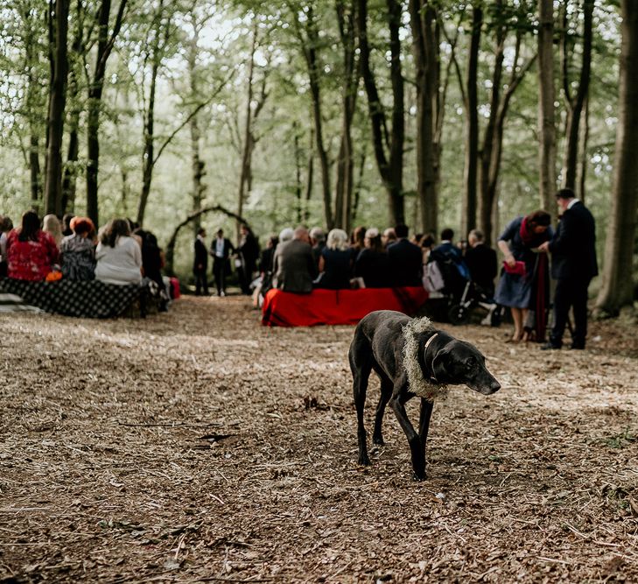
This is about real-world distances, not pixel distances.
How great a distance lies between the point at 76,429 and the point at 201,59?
23182 millimetres

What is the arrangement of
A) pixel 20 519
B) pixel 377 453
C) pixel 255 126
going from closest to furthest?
1. pixel 20 519
2. pixel 377 453
3. pixel 255 126

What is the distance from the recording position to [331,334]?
38.9ft

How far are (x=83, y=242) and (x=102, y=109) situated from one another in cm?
574

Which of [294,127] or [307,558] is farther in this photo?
[294,127]

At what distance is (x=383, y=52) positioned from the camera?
754 inches

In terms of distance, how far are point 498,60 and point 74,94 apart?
11.1 metres

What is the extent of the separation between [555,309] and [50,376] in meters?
6.79

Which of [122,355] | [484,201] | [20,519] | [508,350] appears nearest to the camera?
[20,519]

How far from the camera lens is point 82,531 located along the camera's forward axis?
138 inches

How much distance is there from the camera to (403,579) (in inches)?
120

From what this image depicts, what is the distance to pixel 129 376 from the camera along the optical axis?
24.2 feet

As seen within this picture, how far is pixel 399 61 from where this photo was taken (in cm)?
1681

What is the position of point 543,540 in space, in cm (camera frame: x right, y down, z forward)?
(115, 127, 343)

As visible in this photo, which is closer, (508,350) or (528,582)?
(528,582)

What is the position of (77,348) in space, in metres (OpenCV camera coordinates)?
(-3.01, 0.71, 8.38)

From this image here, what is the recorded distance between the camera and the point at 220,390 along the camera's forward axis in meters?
6.99

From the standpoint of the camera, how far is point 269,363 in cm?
866

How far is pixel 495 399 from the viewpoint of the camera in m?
6.75

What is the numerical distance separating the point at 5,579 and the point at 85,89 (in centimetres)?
1626

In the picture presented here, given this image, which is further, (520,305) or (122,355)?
(520,305)

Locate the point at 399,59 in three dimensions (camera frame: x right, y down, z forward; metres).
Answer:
(2.02, -5.85, 16.92)

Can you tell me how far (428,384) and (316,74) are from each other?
1869 centimetres
